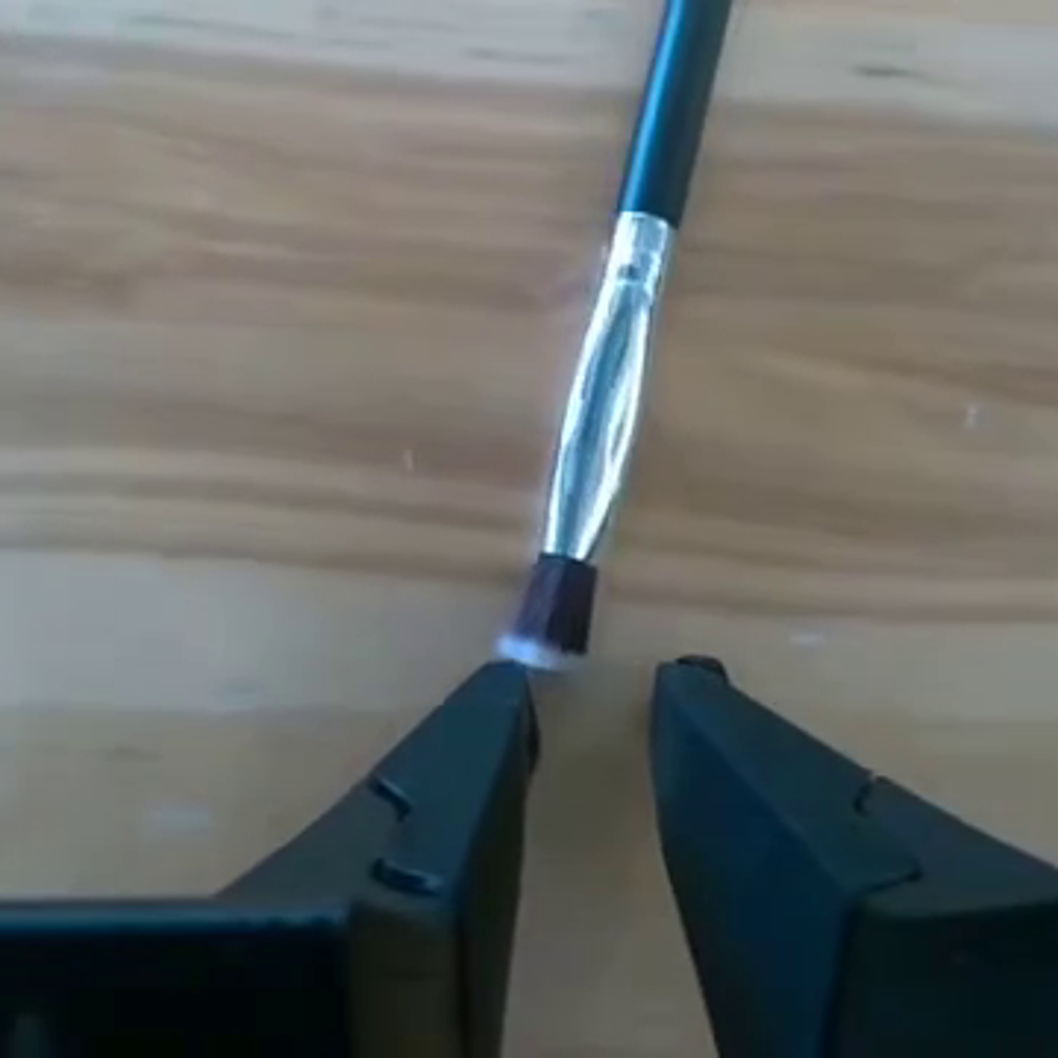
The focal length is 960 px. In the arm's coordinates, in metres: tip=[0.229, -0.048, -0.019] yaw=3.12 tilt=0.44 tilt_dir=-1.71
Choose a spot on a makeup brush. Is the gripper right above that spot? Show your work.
Makeup brush: at (545, 642)
Going straight down, the gripper lands at: (601, 695)
Error right in the image ≈ -0.006 m
Error up in the image ≈ 0.006 m
Image right, in the arm's axes = (cos(yaw), sin(yaw)) = (cos(3.12), sin(3.12)) = (-1.000, 0.022)
Image up, in the arm's axes = (-sin(yaw), cos(yaw)) = (-0.022, -1.000)
Move = error right * image right + error up * image up = -0.006 * (-1.000, 0.022) + 0.006 * (-0.022, -1.000) = (0.006, -0.006) m
Goal = tip + move = (0.229, -0.048) + (0.006, -0.006) = (0.235, -0.054) m
Distance to move = sqrt(0.006^2 + (-0.006)^2) = 0.008 m
Lined up (within 0.02 m)? 0.008 < 0.02, so yes
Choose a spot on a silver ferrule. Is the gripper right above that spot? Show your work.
Silver ferrule: at (618, 339)
Going straight down, the gripper lands at: (601, 695)
Error right in the image ≈ 0.002 m
Error up in the image ≈ 0.041 m
Image right, in the arm's axes = (cos(yaw), sin(yaw)) = (cos(3.12), sin(3.12)) = (-1.000, 0.022)
Image up, in the arm's axes = (-sin(yaw), cos(yaw)) = (-0.022, -1.000)
Move = error right * image right + error up * image up = 0.002 * (-1.000, 0.022) + 0.041 * (-0.022, -1.000) = (-0.003, -0.041) m
Goal = tip + move = (0.229, -0.048) + (-0.003, -0.041) = (0.226, -0.089) m
Distance to move = sqrt((-0.003)^2 + (-0.041)^2) = 0.041 m
Lined up (within 0.02 m)? 0.041 >= 0.02, so no
